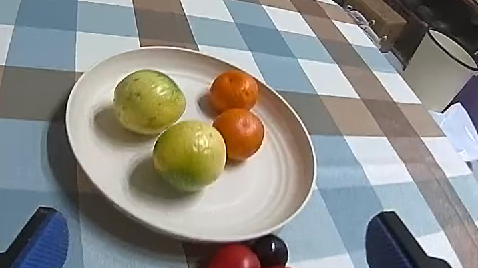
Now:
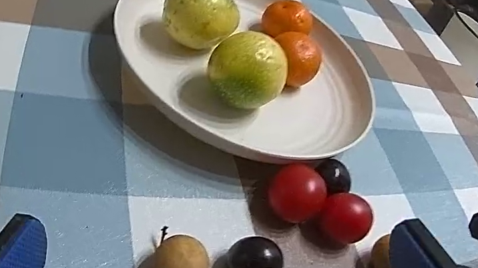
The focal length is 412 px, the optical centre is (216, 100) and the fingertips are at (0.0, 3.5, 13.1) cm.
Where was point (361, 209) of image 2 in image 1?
out of view
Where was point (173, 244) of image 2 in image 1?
out of view
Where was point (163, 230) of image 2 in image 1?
out of view
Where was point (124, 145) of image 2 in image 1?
[81, 233]
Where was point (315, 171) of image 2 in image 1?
[250, 250]
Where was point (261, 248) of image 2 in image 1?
out of view
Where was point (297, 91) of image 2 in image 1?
[243, 164]
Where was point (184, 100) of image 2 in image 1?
[133, 186]
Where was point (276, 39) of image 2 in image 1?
[218, 121]
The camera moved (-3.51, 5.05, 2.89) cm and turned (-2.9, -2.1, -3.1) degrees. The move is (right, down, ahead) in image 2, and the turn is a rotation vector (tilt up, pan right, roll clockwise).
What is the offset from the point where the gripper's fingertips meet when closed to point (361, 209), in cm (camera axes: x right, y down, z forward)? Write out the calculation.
Match in image 1: out of view, so can't triangulate
Depth: about 25.0 cm
Right of the camera: about 9.4 cm
Down from the camera: about 7.1 cm
From the fingertips = (right, down, depth) - fingertips = (9.4, 7.1, 25.0) - (0.0, 3.5, 13.1) = (9.4, 3.6, 11.9) cm
Would closing now pinch that exact spot? no
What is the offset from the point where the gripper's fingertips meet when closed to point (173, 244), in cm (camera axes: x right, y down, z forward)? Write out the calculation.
Match in image 1: out of view, so can't triangulate
Depth: about 19.9 cm
Right of the camera: about -2.2 cm
Down from the camera: about 7.3 cm
From the fingertips = (right, down, depth) - fingertips = (-2.2, 7.3, 19.9) - (0.0, 3.5, 13.1) = (-2.2, 3.8, 6.8) cm
Would closing now pinch that exact spot? no
